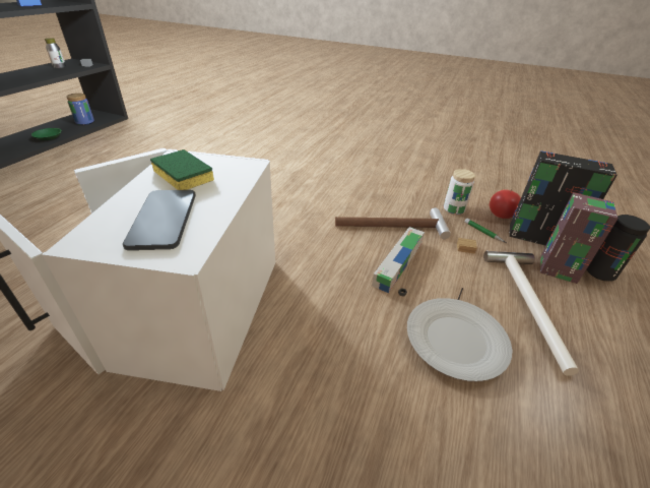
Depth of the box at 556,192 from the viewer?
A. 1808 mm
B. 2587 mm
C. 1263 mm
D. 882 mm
D.
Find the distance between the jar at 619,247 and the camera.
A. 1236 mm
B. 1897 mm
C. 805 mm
C.
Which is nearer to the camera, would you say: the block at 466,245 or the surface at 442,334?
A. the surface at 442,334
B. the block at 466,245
A.
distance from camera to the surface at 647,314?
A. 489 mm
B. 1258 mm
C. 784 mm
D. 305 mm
C.
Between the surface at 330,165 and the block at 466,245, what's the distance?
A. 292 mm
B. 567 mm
B.
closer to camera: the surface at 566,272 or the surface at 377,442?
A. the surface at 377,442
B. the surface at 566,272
A.
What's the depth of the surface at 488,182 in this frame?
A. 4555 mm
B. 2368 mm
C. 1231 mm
C.
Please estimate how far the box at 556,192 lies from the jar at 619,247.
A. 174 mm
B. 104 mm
A.
